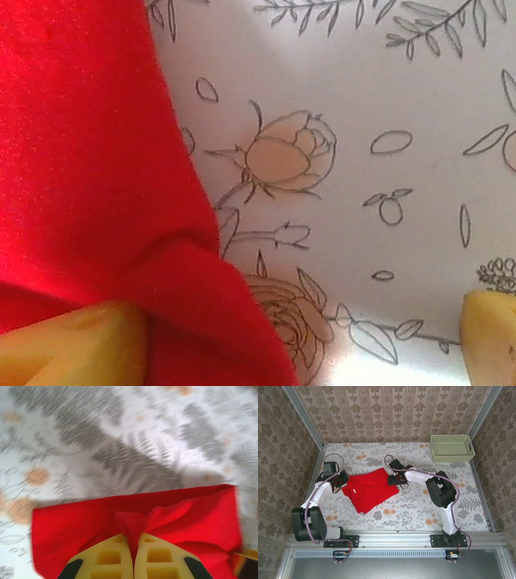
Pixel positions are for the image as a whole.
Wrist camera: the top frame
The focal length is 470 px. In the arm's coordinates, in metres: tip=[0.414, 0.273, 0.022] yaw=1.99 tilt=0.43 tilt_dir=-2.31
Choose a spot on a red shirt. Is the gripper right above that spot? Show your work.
Red shirt: pixel (33, 116)
Where the gripper would land: (310, 305)
Error right in the picture ≈ -0.055 m
Error up in the picture ≈ 0.041 m
Picture right, in the arm's axes = (cos(yaw), sin(yaw)) = (cos(1.99), sin(1.99)) = (-0.407, 0.913)
Picture up, in the arm's axes = (-sin(yaw), cos(yaw)) = (-0.913, -0.407)
Move = error right · picture right + error up · picture up = -0.055 · (-0.407, 0.913) + 0.041 · (-0.913, -0.407) = (-0.015, -0.067) m
New position = tip + move = (0.414, 0.273) + (-0.015, -0.067) = (0.399, 0.206) m
Distance to move = √((-0.015)² + (-0.067)²) = 0.069 m
Lined up (within 0.02 m)? 0.069 ≥ 0.02, so no
